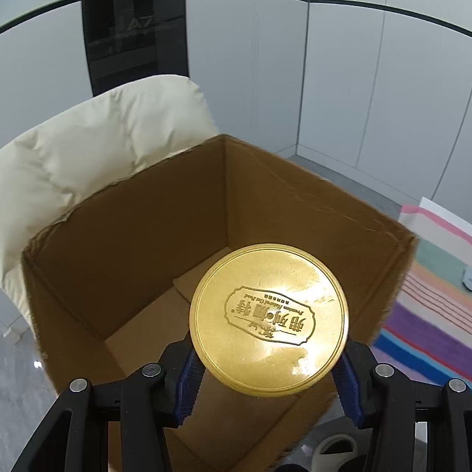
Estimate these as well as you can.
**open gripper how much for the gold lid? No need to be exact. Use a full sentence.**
Side to side, the width of the gold lid is about 6 cm.

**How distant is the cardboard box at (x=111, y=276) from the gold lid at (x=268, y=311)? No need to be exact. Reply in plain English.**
Straight-line distance, the gold lid at (x=268, y=311) to the cardboard box at (x=111, y=276): 28 cm.

